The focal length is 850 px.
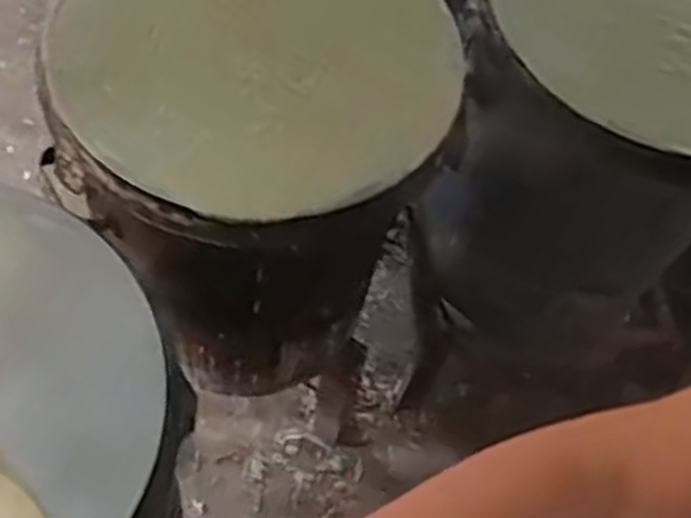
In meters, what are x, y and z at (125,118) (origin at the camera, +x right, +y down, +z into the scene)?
(-0.195, -0.124, 0.757)

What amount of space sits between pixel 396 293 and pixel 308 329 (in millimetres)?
628

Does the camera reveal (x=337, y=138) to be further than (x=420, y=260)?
No

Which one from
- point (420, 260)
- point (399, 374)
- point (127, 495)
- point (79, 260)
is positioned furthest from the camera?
point (399, 374)

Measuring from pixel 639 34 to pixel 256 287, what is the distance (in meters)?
0.477

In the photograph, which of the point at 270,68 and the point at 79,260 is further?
the point at 270,68

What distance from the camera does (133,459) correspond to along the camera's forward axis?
634 mm

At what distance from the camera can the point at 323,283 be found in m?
0.948

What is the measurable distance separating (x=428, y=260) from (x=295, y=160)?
0.515 meters

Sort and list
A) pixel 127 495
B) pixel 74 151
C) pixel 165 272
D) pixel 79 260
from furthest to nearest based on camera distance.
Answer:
1. pixel 165 272
2. pixel 74 151
3. pixel 79 260
4. pixel 127 495

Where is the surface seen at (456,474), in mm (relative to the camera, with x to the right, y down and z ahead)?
(60, 116, 457)

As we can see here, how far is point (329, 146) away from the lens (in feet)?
2.616

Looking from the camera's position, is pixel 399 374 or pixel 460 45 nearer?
pixel 460 45

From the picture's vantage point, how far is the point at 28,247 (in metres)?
0.683

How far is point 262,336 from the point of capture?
1.004m

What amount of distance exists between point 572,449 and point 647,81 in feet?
1.912

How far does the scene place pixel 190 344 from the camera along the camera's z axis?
1028 mm

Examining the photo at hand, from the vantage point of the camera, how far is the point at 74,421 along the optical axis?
25.77 inches

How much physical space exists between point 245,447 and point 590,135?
2.921 feet

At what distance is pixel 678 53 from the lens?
885 millimetres

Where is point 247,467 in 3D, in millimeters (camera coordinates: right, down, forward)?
(-168, 356, 1441)

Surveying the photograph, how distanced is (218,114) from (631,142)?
0.392m

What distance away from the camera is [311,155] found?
30.98 inches
